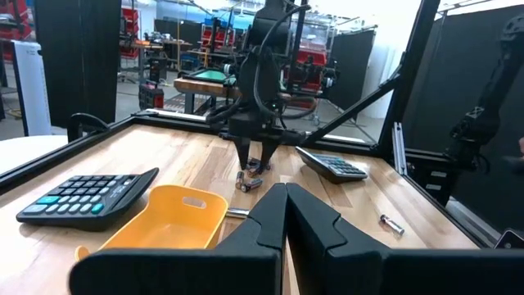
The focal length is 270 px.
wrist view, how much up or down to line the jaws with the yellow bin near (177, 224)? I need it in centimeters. down by 16.4 cm
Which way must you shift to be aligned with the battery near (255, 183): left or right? left
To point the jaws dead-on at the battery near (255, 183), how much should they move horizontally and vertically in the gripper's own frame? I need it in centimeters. left by 2.7 cm, then down by 17.8 cm
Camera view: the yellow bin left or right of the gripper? left
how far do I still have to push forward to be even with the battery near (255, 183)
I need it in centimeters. 35.7 cm
